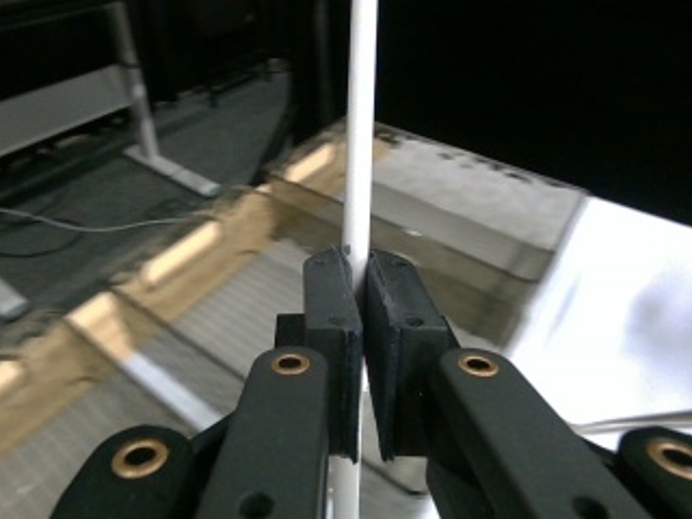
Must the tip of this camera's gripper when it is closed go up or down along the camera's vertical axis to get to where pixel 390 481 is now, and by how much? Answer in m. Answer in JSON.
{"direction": "down", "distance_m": 0.101}

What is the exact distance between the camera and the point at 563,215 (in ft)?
1.60

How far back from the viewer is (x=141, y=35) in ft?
7.03

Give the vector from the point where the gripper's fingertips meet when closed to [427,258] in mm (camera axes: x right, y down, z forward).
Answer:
(62, -8, 264)

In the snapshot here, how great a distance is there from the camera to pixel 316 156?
513 millimetres

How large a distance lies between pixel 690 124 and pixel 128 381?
848 millimetres

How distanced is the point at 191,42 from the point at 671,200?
2.30 meters

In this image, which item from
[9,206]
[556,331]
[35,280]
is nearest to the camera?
[556,331]

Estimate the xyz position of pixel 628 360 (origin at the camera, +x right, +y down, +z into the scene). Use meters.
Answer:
(0.229, 0.082, 0.397)

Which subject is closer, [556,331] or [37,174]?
[556,331]

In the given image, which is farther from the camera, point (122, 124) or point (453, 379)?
point (122, 124)

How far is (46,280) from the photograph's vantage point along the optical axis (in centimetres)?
137.5

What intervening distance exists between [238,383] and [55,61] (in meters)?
2.02

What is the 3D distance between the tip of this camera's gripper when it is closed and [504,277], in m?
0.27

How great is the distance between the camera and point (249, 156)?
79.01 inches

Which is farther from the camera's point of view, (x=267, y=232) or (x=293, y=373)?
(x=267, y=232)

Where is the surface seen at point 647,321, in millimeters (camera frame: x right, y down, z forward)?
(265, 54, 430)

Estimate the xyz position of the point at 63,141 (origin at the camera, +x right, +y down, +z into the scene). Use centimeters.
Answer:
(-123.9, -51.8, 197.0)

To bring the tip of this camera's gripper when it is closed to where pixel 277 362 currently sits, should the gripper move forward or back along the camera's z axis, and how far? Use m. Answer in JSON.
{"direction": "back", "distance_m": 0.043}

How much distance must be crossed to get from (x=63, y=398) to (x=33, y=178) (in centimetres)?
180.5

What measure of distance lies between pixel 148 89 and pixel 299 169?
7.084 ft

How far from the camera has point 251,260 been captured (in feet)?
1.49

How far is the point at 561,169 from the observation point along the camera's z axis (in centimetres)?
88.0

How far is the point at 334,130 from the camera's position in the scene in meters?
0.54

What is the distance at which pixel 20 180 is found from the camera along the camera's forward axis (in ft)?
5.70

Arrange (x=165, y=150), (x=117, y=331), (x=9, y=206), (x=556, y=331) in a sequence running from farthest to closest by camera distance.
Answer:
1. (x=165, y=150)
2. (x=9, y=206)
3. (x=556, y=331)
4. (x=117, y=331)

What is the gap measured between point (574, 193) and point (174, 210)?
1.45 meters
